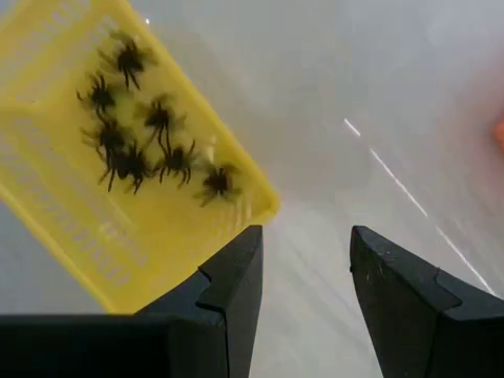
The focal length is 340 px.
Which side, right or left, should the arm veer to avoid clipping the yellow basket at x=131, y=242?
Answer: right
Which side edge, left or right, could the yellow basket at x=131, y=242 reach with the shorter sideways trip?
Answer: left
